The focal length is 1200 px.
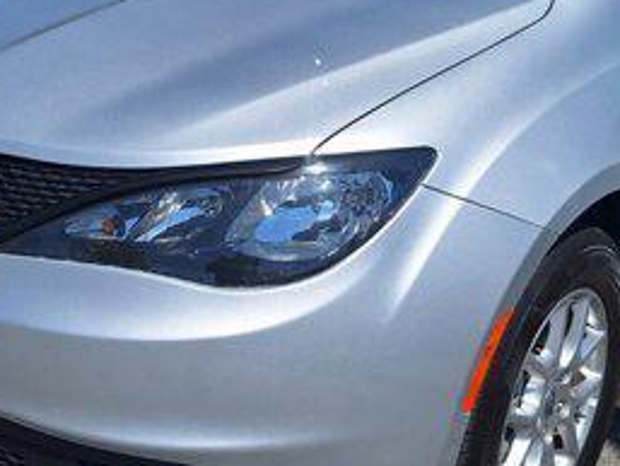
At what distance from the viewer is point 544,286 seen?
2.26m

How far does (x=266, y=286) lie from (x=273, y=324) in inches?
2.6

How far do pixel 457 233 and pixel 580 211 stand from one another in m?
0.38

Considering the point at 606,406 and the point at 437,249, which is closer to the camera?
the point at 437,249

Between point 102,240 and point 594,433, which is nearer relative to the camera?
point 102,240

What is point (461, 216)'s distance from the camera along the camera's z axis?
205cm

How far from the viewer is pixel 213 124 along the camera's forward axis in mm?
2048

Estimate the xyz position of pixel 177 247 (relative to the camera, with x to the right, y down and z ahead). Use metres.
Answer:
(-0.22, 0.02, 1.97)

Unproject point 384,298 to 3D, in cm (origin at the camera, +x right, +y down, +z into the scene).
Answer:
(12, 11, 197)

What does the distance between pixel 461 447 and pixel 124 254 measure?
27.8 inches

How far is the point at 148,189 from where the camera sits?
199 centimetres

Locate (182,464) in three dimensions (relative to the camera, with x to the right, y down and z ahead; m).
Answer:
(-0.21, 0.38, 1.99)

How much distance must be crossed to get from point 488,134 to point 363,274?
38cm

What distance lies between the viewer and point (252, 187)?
1.99m

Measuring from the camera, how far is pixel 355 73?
2.18 m

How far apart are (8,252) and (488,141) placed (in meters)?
0.85

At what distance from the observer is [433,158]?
2.06 metres

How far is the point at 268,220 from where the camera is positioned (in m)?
1.98

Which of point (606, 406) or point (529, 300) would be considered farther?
point (606, 406)

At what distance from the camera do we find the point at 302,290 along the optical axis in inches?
76.6

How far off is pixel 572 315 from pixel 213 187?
2.96ft
